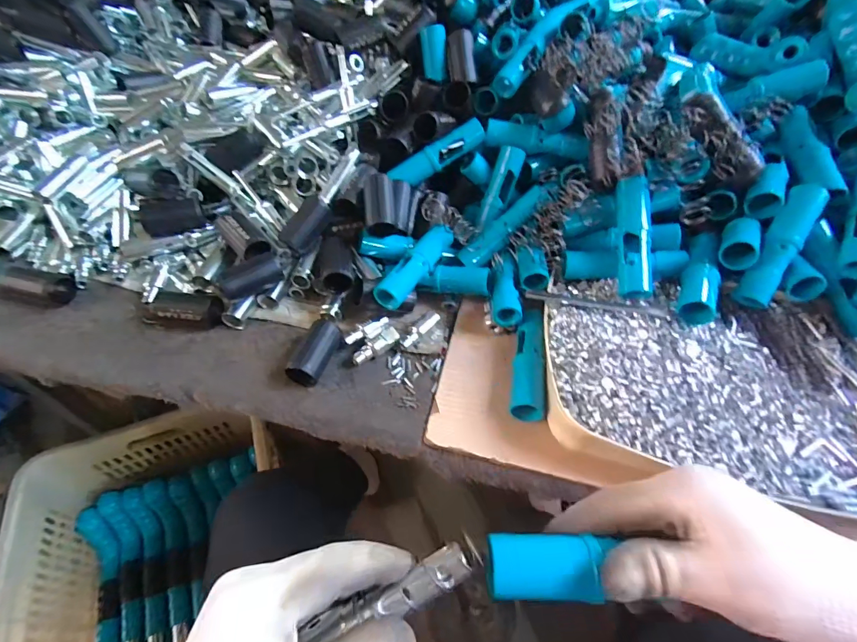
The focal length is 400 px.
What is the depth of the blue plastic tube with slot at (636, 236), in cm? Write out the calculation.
Opposite edges: (632, 177), (635, 298)
True size ~ 12.1 cm
Size in the image = sqrt((635 - 632)**2 + (298 - 177)**2) = 121 px
Depth = focal length * true size / size in the image = 400 * 12.1 / 121 = 40.0 cm
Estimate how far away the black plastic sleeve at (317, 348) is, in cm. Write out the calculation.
Opposite edges: (333, 320), (295, 382)
True size ~ 7.2 cm
Size in the image = sqrt((333 - 295)**2 + (382 - 320)**2) = 73 px
Depth = focal length * true size / size in the image = 400 * 7.2 / 73 = 39.5 cm
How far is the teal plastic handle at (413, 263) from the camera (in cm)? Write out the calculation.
Opposite edges: (450, 229), (379, 305)
True size ~ 11.1 cm
Size in the image = sqrt((450 - 379)**2 + (305 - 229)**2) = 104 px
Depth = focal length * true size / size in the image = 400 * 11.1 / 104 = 42.7 cm
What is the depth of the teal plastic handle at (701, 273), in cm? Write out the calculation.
Opposite edges: (705, 232), (694, 325)
True size ~ 9.3 cm
Size in the image = sqrt((705 - 694)**2 + (325 - 232)**2) = 94 px
Depth = focal length * true size / size in the image = 400 * 9.3 / 94 = 39.6 cm
